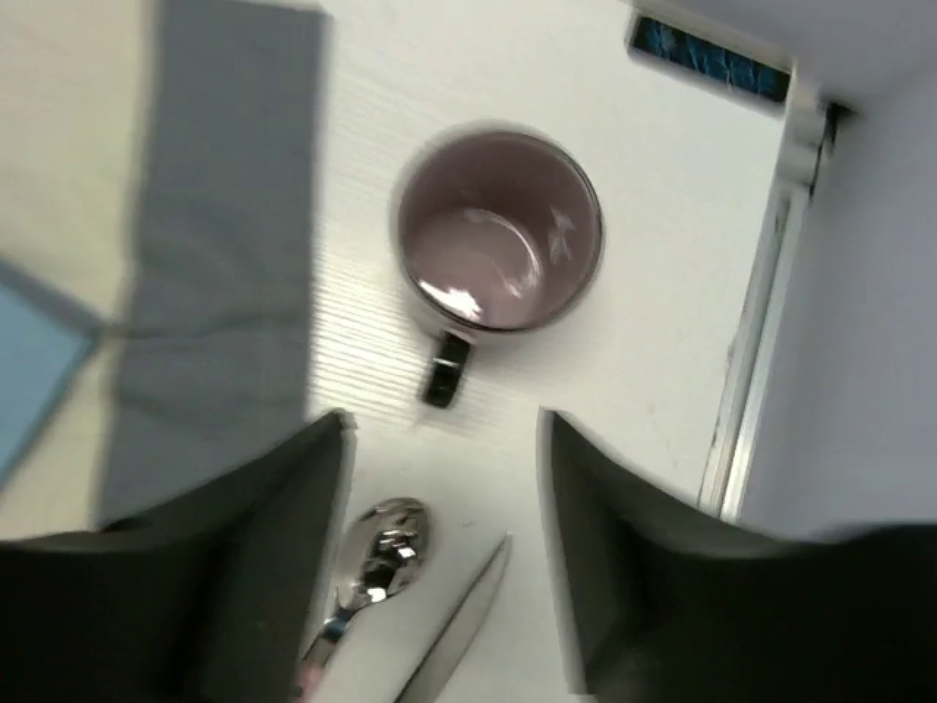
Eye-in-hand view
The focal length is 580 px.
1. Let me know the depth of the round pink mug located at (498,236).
0.324 m
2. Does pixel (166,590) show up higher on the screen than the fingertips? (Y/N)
N
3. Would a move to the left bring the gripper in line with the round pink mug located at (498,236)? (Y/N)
N
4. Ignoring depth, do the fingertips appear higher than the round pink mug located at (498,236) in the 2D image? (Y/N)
N
